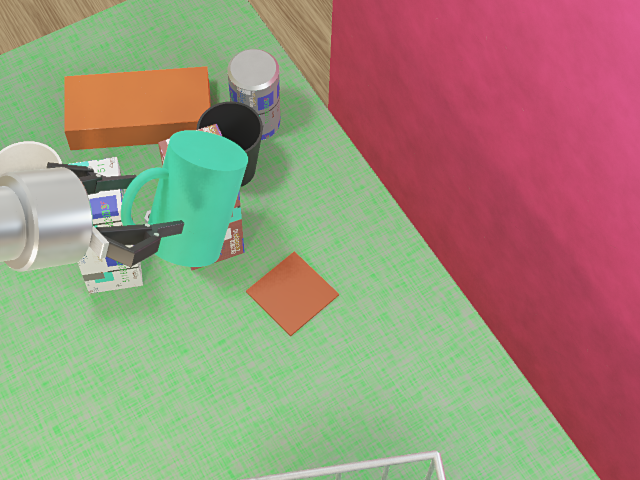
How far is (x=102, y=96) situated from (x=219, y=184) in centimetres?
52.7

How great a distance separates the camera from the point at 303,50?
8.151ft

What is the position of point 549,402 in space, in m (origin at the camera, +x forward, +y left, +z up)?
(1.894, -0.389, -0.276)

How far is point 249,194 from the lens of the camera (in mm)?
1470

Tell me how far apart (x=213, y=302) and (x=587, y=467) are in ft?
1.611

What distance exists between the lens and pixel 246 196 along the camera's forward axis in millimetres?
1469

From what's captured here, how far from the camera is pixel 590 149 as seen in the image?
1399 millimetres

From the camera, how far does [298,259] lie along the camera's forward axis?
1.420 m

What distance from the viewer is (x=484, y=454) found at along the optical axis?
4.284 ft

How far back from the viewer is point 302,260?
4.656 feet

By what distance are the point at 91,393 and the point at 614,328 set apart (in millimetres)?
725

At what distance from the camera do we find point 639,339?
151.3 cm

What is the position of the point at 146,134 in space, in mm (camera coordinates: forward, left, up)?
(1483, 230, 140)

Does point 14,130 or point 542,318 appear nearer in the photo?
point 14,130

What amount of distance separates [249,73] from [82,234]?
20.98 inches

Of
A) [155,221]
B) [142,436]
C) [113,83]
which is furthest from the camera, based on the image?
[113,83]

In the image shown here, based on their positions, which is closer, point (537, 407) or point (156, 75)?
point (537, 407)
